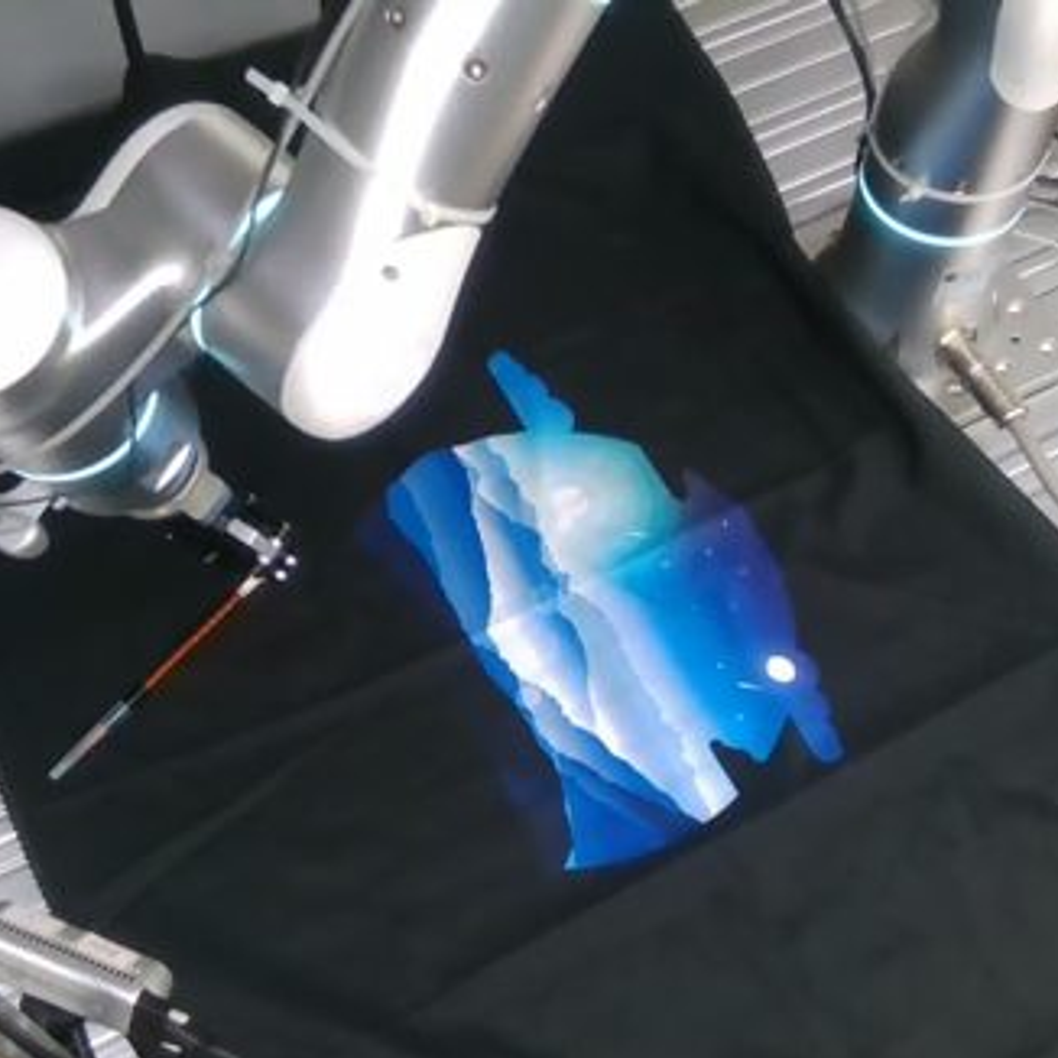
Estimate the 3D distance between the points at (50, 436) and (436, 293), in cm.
20.0
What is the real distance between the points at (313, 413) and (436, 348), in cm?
7.4
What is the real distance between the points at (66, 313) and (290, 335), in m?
0.098
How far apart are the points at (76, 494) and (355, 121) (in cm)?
27.4
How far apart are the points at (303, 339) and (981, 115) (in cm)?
53.5
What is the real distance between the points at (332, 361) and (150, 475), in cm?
18.9
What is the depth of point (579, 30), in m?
0.637
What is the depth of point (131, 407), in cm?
75.5
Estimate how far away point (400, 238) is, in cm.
65.6
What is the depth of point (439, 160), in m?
0.642
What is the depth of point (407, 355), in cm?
70.0
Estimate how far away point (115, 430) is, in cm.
75.2
